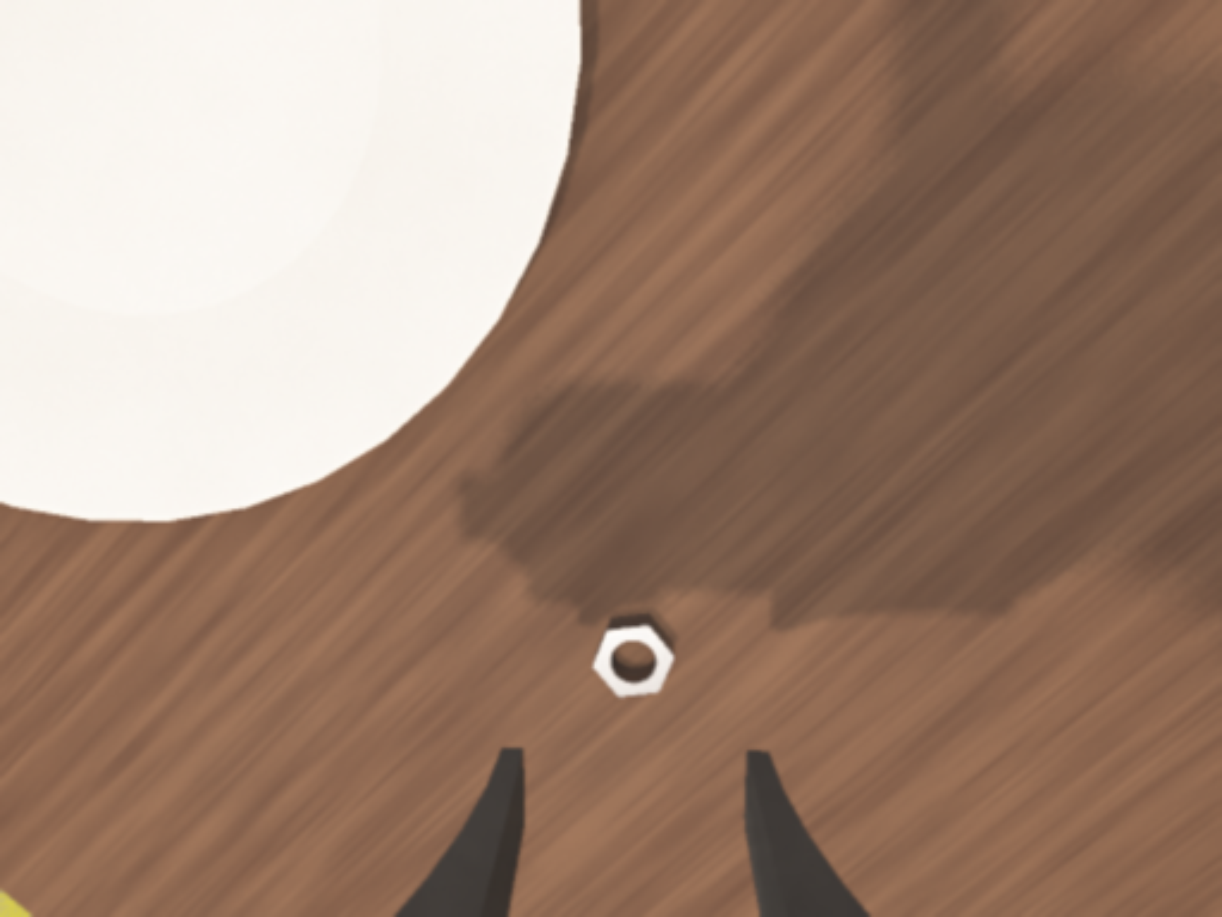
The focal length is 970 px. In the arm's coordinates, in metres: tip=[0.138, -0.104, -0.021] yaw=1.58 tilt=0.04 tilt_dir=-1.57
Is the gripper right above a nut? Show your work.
Nut: pixel (626, 674)
Going straight down, the gripper lands at: (645, 637)
Gap right in the picture ≈ -0.004 m
Gap up in the picture ≈ -0.007 m
Picture right, in the arm's axes = (cos(yaw), sin(yaw)) = (cos(1.58), sin(1.58)) = (-0.009, 1.000)
Picture up, in the arm's axes = (-sin(yaw), cos(yaw)) = (-1.000, -0.009)
Move = gap right × picture right + gap up × picture up = -0.004 × (-0.009, 1.000) + (-0.007) × (-1.000, -0.009) = (0.007, -0.004) m
Goal = tip + move = (0.138, -0.104) + (0.007, -0.004) = (0.145, -0.108) m
Length of the move = √(0.007² + (-0.004)²) = 0.008 m
Lined up (within 0.02 m)? 0.008 < 0.02, so yes
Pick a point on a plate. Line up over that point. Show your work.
Plate: pixel (256, 232)
Going straight down, the gripper lands at: (645, 637)
Gap right in the picture ≈ -0.083 m
Gap up in the picture ≈ 0.094 m
Picture right, in the arm's axes = (cos(yaw), sin(yaw)) = (cos(1.58), sin(1.58)) = (-0.009, 1.000)
Picture up, in the arm's axes = (-sin(yaw), cos(yaw)) = (-1.000, -0.009)
Move = gap right × picture right + gap up × picture up = -0.083 × (-0.009, 1.000) + 0.094 × (-1.000, -0.009) = (-0.093, -0.084) m
Goal = tip + move = (0.138, -0.104) + (-0.093, -0.084) = (0.045, -0.188) m
Length of the move = √((-0.093)² + (-0.084)²) = 0.125 m
Lined up already (within 0.02 m)? 0.125 ≥ 0.02, so no
